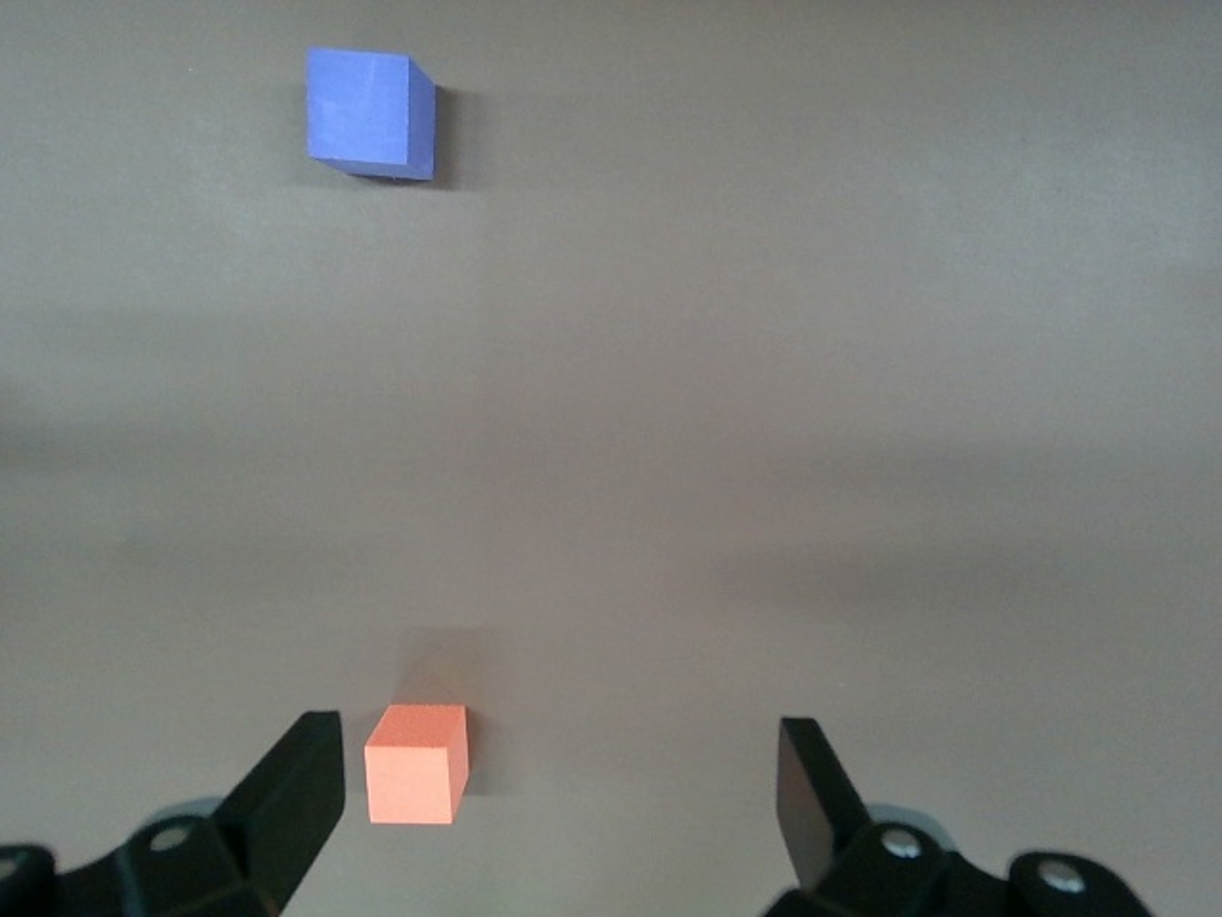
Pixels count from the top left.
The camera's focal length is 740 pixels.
Would a 1.3 inches slot accommodate the orange block seen at (417, 765) widthwise?
A) Yes
B) No
Answer: B
Looking at this photo, is the purple block seen at (369, 111) or the orange block seen at (417, 765) farther from where the picture was taken?
A) the orange block
B) the purple block
Answer: A
How far does the orange block seen at (417, 765) sit from the purple block seen at (369, 111)?
A) 17.1 inches
B) 7.9 inches
Answer: A
